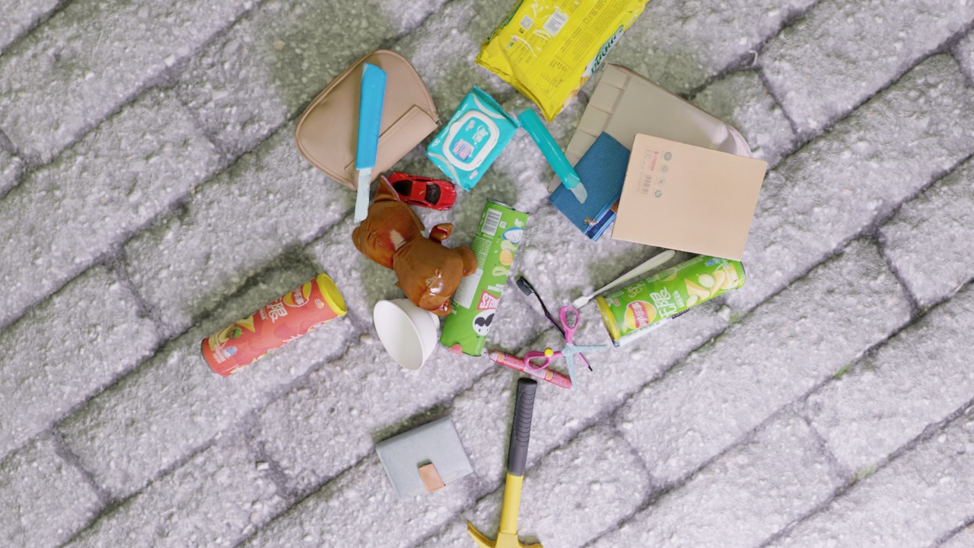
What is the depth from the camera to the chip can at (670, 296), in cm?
105.8
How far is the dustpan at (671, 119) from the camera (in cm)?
107.1
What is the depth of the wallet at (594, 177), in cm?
101.7
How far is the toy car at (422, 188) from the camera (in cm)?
106.4
